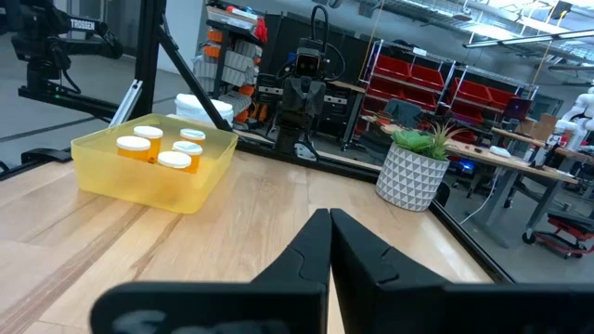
Estimate the distance from the camera to the surface at 243,51. -> It's roughly 2718 millimeters from the lens.
Can you see whether the surface at 578,27 or the surface at 169,40 is farther from the camera? -> I'd go with the surface at 578,27.
If I'm looking through this camera, how far away is the surface at 238,181? -> Roughly 580 millimeters.
So how far is the surface at 383,125 from the surface at 243,51? -> It's about 1413 millimeters.
Now find how far the surface at 238,181 is from the surface at 578,27. -> That's roughly 5433 millimeters.
Which of these is closer to the viewer: the surface at 248,197 or the surface at 383,125? -> The nearer one is the surface at 248,197.
Where along the depth axis is the surface at 312,201, counting from the camera? -> I'd say 579 millimeters.
